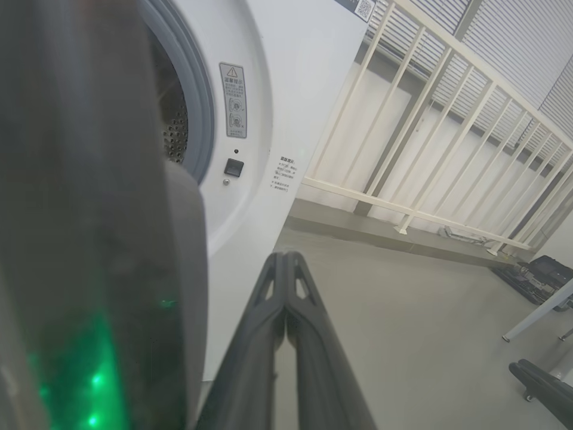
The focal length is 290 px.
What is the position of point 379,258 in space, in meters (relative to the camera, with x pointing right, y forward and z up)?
(0.438, 1.395, -0.207)

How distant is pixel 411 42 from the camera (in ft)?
3.696

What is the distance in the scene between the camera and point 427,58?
1.186m

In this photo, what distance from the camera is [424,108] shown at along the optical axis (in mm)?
1316

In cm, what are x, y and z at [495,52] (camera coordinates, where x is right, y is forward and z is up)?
(96.1, 130.0, 74.8)

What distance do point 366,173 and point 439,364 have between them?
90.1 cm

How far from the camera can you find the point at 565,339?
1.359 meters

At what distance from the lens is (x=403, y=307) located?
1093 millimetres

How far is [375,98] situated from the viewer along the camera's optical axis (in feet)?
4.229

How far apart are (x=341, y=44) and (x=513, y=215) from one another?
2116 mm

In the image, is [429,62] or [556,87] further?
[556,87]

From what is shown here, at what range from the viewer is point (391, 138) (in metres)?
1.420

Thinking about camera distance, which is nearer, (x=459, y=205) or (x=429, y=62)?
(x=429, y=62)

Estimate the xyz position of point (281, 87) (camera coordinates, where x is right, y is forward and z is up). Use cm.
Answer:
(-0.6, 32.7, 14.2)

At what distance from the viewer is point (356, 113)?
1308 millimetres

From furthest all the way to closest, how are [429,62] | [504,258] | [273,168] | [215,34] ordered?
1. [504,258]
2. [429,62]
3. [273,168]
4. [215,34]

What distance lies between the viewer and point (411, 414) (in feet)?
2.289

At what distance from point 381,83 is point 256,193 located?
111.5 centimetres

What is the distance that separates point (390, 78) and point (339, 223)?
2.278 feet

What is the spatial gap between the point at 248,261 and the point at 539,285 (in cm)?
215.0

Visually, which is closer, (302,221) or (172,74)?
(172,74)

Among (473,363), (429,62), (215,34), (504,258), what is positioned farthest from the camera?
(504,258)

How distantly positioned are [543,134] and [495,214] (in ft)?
1.727
